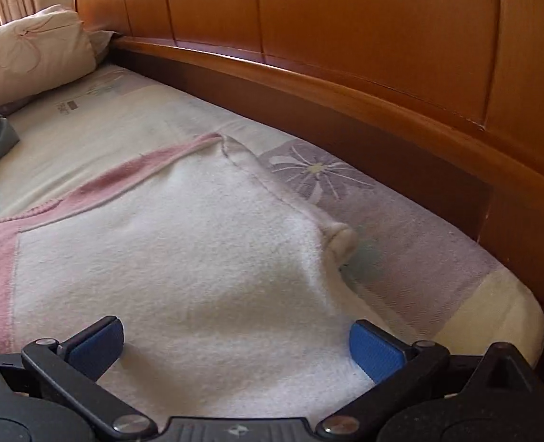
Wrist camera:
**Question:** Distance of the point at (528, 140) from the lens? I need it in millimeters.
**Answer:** 171 millimeters

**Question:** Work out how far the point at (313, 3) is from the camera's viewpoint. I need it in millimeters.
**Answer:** 270 millimeters

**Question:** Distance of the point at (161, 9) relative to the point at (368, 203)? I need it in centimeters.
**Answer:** 50.0 centimeters

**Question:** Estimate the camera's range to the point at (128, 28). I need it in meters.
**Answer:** 0.690 meters

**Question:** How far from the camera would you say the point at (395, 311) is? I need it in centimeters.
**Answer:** 18.6 centimeters

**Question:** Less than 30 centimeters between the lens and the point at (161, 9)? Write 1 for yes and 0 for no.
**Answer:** 0

